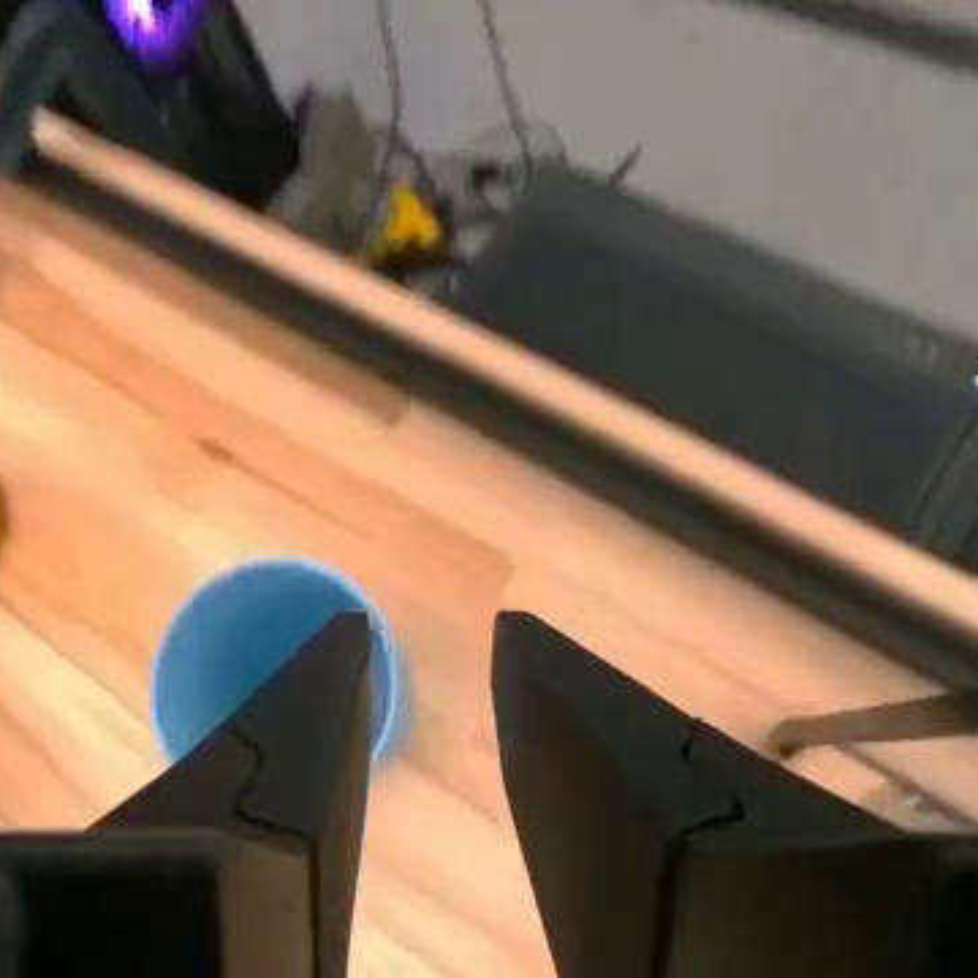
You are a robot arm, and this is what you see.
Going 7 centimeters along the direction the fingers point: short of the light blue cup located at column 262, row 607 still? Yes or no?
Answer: yes
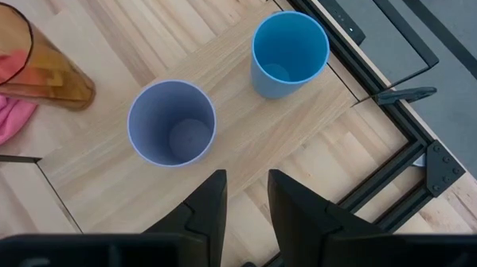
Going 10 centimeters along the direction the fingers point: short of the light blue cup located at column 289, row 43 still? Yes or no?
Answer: yes
